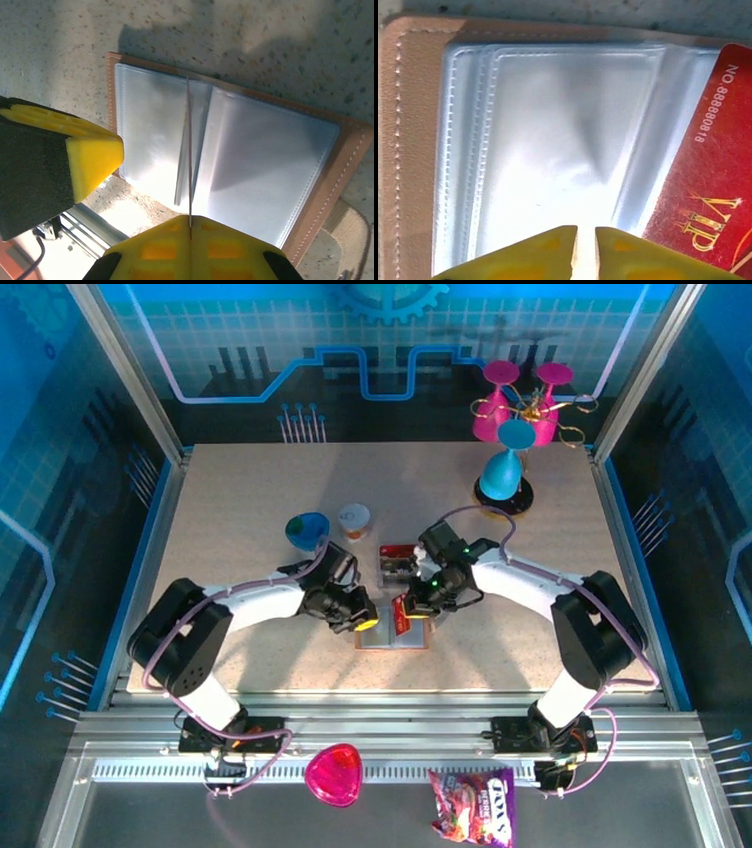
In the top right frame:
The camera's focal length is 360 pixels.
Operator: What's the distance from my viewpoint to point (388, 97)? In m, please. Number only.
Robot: 0.074
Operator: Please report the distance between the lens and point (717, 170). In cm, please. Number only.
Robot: 11.5
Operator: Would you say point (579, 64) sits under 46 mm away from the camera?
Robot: No
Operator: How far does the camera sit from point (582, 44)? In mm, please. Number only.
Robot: 91
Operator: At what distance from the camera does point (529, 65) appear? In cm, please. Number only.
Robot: 8.3
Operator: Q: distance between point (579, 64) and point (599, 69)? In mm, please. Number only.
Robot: 7
